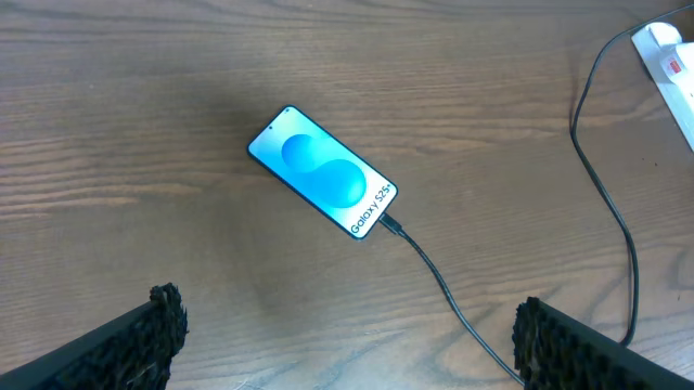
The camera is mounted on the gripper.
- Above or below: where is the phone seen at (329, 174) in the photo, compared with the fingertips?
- The phone seen at (329, 174) appears above the fingertips in the photo.
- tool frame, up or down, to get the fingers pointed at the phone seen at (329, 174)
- Move the gripper down.
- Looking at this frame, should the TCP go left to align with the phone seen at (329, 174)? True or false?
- True
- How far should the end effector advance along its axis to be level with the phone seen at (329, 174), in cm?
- Around 27.6 cm forward.
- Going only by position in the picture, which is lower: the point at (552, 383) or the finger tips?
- The point at (552, 383) is lower in the picture.
